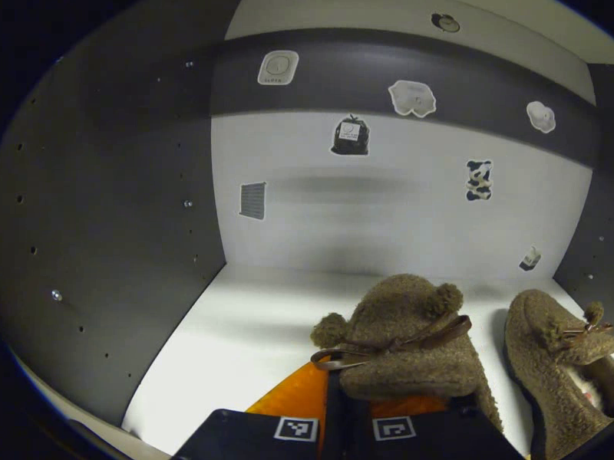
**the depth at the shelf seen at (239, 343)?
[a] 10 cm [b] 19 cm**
b

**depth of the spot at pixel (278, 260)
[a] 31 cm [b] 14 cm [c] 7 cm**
a

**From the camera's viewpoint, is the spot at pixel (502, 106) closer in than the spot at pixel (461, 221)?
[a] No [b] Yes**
b

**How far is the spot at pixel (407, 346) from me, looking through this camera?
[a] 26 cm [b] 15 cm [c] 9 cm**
c

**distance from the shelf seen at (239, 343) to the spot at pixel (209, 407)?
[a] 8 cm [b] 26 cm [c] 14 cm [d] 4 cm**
a

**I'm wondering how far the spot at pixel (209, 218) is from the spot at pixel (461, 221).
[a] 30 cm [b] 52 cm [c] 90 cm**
a

